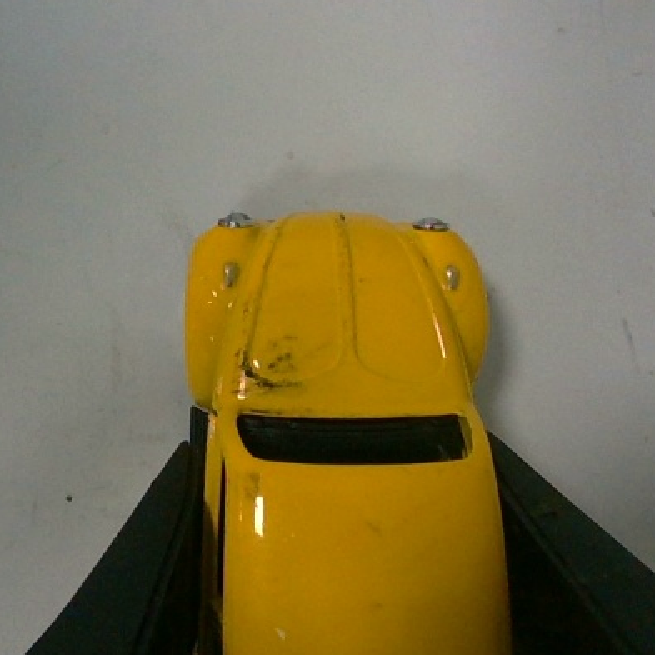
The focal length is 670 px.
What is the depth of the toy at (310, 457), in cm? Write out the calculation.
True size ~ 3.6 cm
Endpoints: (206, 462), (489, 450)
Size in the image = sqrt((489 - 206)**2 + (462 - 450)**2) = 283 px
Distance = focal length * true size / size in the image = 670 * 3.6 / 283 = 8.5 cm
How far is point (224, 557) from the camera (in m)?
0.080
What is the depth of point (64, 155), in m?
0.127
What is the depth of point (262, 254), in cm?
9.6
